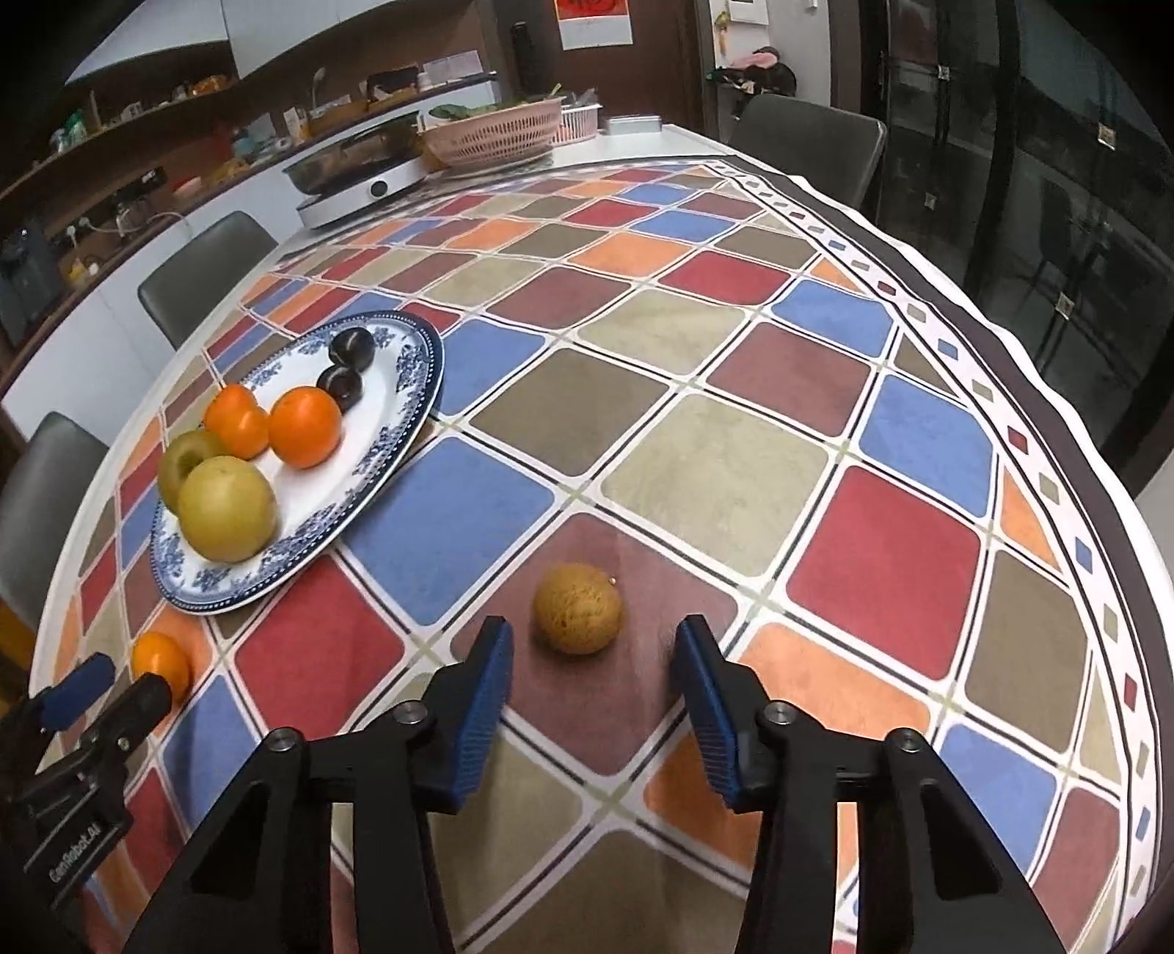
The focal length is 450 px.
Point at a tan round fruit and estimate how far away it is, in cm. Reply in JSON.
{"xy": [577, 597], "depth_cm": 11.6}
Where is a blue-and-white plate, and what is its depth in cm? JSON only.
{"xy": [320, 498], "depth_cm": 18.0}
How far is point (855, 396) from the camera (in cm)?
18.1
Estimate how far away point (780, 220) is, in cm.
32.0
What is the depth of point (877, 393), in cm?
18.1
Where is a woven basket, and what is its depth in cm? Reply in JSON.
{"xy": [523, 130], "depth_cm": 49.1}
